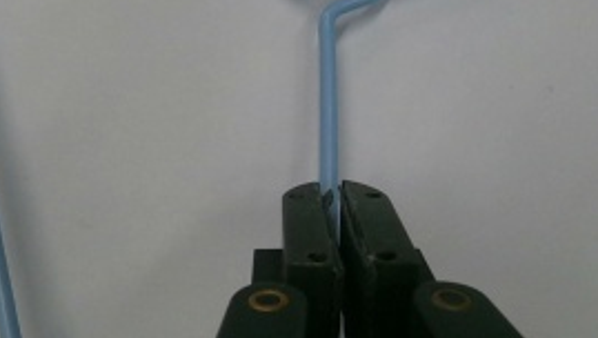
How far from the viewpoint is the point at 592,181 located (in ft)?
0.40

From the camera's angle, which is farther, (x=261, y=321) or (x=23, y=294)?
(x=23, y=294)

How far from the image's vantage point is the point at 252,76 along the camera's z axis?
133mm

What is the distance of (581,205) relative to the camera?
0.12m

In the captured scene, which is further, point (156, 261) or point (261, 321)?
point (156, 261)

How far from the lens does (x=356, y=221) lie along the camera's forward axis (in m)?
0.09

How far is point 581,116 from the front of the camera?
12.7 centimetres

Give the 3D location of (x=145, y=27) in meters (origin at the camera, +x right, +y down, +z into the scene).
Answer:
(-0.044, -0.040, 0.139)

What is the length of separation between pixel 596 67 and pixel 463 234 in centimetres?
5.8

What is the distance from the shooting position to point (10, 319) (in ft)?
0.37

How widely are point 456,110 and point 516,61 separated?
0.02 m

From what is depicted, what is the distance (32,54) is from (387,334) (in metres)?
0.12

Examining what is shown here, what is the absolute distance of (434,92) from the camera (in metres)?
0.13

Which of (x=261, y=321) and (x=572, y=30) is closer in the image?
(x=261, y=321)

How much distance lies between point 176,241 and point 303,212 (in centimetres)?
4.4

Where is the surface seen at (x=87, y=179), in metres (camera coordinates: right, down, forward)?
(-0.056, 0.003, 0.125)

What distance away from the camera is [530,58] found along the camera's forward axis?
0.13m

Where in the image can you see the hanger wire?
(325, 96)
